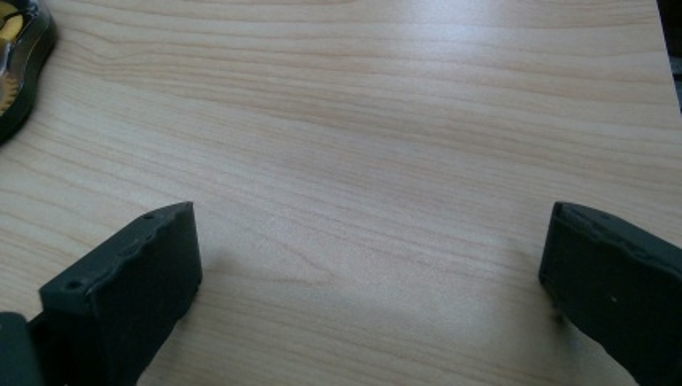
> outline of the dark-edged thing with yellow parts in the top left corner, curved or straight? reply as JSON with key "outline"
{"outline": "curved"}
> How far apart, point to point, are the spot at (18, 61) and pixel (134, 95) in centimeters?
Best guess: 3.9 centimeters.
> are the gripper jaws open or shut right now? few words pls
open, nothing between them
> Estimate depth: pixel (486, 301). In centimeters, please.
I'd estimate 9.6 centimeters.
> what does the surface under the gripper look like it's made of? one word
wood
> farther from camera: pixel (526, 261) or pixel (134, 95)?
pixel (134, 95)
